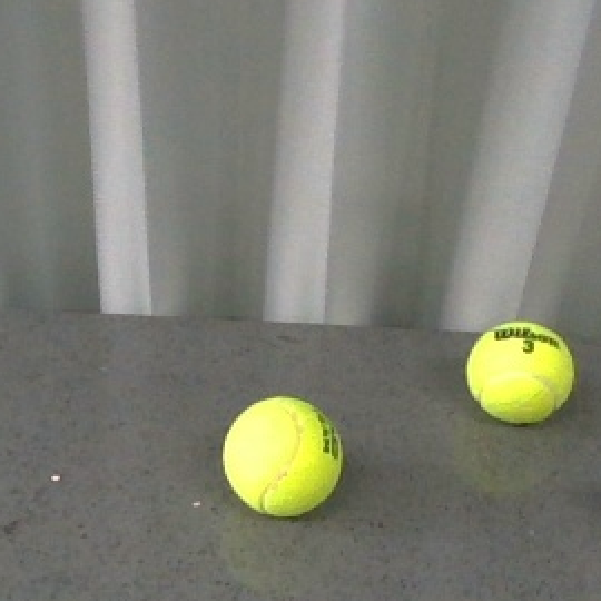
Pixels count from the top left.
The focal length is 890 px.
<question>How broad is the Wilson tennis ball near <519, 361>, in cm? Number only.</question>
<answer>6.7</answer>
